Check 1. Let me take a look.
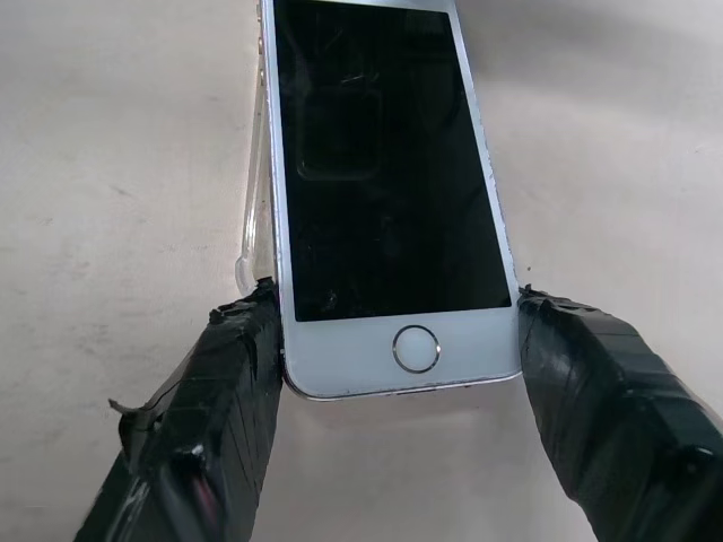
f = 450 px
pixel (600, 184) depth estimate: 144 mm.
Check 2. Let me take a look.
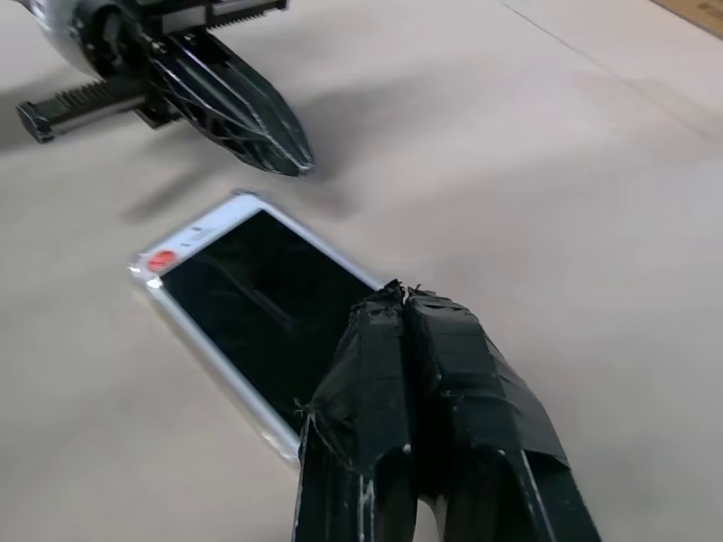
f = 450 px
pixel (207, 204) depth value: 191 mm.
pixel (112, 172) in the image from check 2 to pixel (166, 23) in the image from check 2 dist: 79 mm.
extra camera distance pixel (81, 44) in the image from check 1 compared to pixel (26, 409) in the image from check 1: 22 mm.
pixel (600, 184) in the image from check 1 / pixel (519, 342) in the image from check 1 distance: 77 mm.
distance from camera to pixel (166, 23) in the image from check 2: 161 mm.
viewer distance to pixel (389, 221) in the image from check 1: 103 mm.
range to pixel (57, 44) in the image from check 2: 174 mm.
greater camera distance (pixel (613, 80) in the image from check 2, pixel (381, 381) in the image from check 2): Pixel (613, 80) in the image from check 2.
